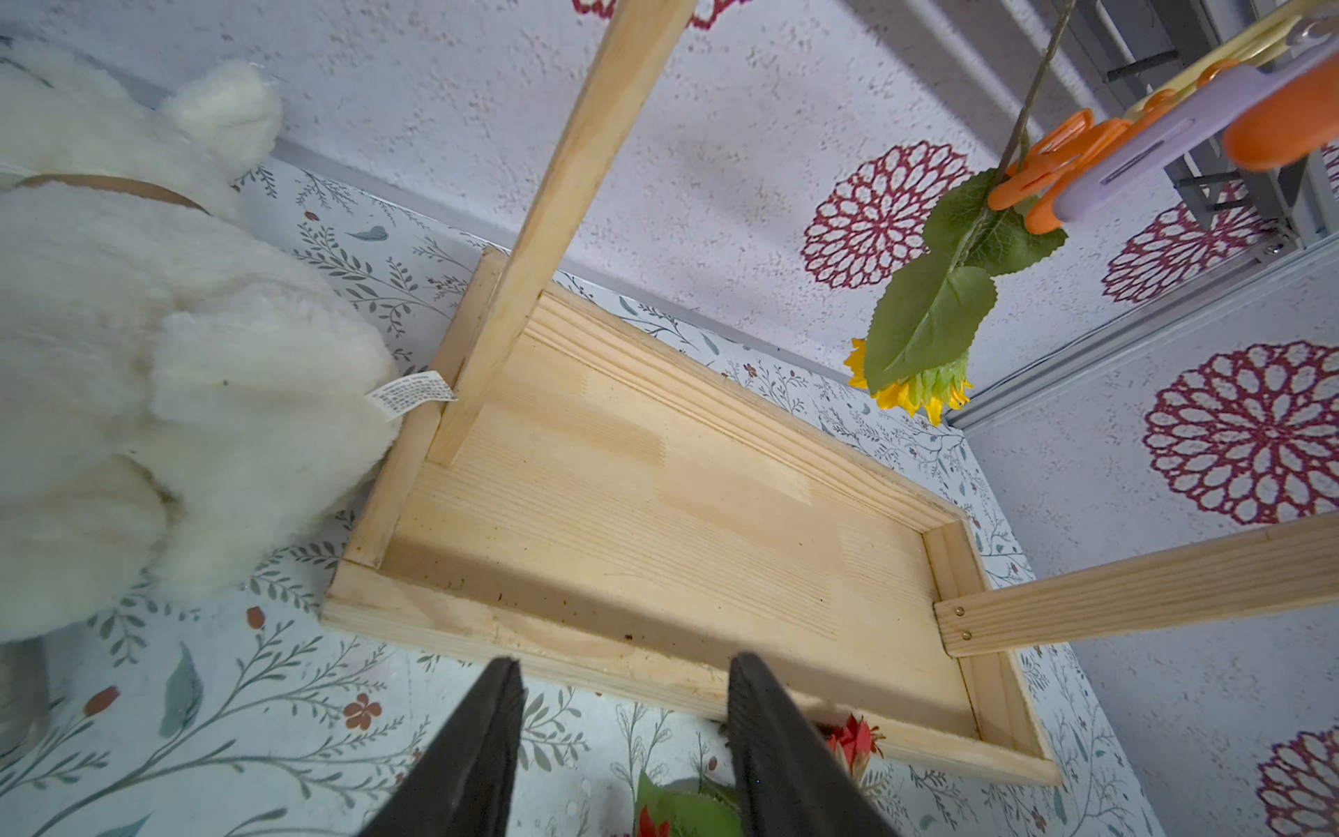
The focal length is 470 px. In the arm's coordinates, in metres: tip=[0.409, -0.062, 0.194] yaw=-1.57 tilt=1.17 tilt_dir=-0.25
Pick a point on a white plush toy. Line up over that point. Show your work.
White plush toy: pixel (144, 362)
Where the gripper would land: (440, 737)
Error right in the picture ≈ -0.128 m
Error up in the picture ≈ 0.079 m
Picture right, in the arm's axes = (cos(yaw), sin(yaw)) = (cos(-1.57), sin(-1.57)) = (0.001, -1.000)
Picture up, in the arm's axes = (-sin(yaw), cos(yaw)) = (1.000, 0.001)
Move = error right × picture right + error up × picture up = -0.128 × (0.001, -1.000) + 0.079 × (1.000, 0.001) = (0.079, 0.128) m
Target = tip + move = (0.409, -0.062) + (0.079, 0.128) = (0.488, 0.066) m
Length of the move = √(0.079² + 0.128²) = 0.150 m
Lined up before moving (within 0.02 m)? 0.150 ≥ 0.02, so no
